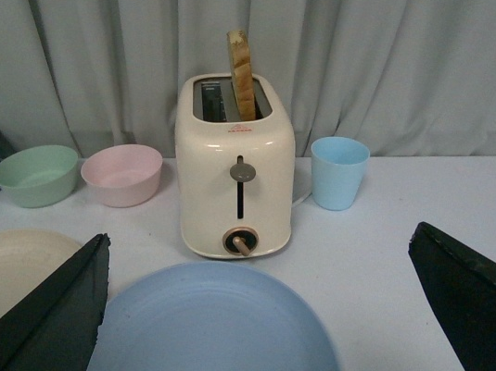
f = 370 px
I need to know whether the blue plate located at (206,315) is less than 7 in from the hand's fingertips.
Nope
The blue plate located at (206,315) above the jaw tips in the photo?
Nope
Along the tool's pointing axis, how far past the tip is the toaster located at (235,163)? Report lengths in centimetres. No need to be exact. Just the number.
23
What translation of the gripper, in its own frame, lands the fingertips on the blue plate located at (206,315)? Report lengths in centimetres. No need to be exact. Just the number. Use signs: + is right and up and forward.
(-2, -25, 16)
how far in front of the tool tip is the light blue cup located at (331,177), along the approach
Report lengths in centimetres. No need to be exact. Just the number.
32
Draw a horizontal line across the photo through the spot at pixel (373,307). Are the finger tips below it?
Nope
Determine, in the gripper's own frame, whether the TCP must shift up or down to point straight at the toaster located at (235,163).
down
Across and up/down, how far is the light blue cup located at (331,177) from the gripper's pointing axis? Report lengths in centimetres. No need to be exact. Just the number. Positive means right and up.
(14, -20)
